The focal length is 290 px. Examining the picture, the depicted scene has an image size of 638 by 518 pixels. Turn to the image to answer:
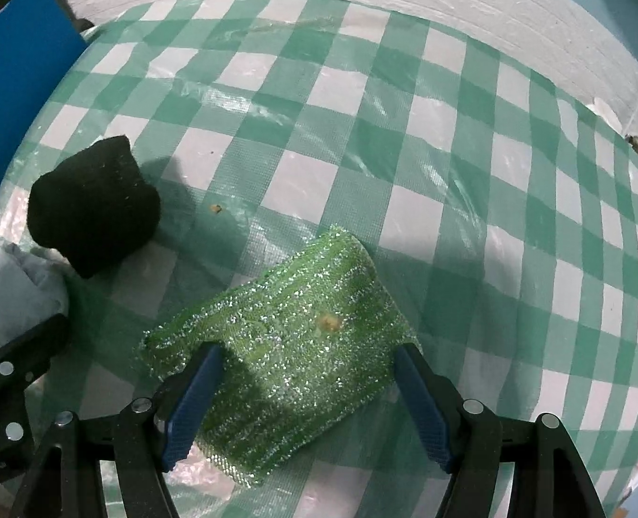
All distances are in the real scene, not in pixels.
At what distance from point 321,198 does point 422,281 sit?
50 millimetres

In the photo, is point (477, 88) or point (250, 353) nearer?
point (250, 353)

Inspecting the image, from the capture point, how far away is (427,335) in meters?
0.103

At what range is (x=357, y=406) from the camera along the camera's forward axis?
0.095 meters

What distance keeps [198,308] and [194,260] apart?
0.060ft

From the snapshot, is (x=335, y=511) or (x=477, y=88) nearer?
(x=335, y=511)

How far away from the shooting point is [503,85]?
129 millimetres

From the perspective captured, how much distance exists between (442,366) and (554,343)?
6.4cm

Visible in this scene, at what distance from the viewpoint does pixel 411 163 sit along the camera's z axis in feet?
0.377

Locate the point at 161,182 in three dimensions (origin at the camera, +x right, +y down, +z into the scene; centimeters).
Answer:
(-6.5, -3.3, 10.6)

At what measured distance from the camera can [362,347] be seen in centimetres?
10.0

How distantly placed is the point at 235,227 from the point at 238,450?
3.30 inches

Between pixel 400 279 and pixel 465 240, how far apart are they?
0.034 m

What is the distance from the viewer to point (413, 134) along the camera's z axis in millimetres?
117

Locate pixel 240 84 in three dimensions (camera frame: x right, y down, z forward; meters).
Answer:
(-0.036, -0.083, 0.116)

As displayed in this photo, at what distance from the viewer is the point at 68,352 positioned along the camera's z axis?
8.7 centimetres

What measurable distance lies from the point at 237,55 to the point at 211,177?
7.4 centimetres

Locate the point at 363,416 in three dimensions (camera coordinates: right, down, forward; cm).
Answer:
(1.7, 5.7, 9.4)

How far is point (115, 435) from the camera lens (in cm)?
5.3

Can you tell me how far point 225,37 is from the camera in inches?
4.82
